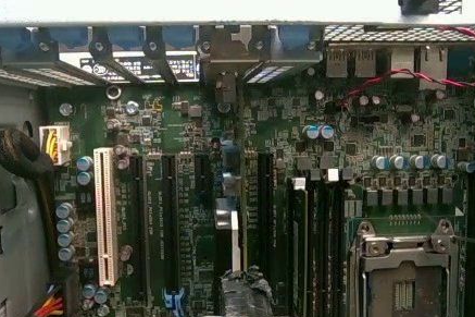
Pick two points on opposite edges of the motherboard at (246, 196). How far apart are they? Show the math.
Real span ≈ 27.3 cm
Edge pixels: (56, 190), (468, 204)
Apparent span = √((468 − 56)² + (204 − 190)²) = 412 px
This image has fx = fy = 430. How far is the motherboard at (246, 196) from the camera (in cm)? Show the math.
Distance = focal length × real span ÷ apparent span = 430 × 27.3 ÷ 412 = 28.5 cm
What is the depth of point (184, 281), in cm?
28.2
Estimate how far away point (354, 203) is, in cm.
28.4
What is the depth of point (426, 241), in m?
0.286
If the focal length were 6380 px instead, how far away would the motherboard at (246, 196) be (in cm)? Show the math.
Distance = focal length × real span ÷ apparent span = 6380 × 27.3 ÷ 412 = 422.8 cm
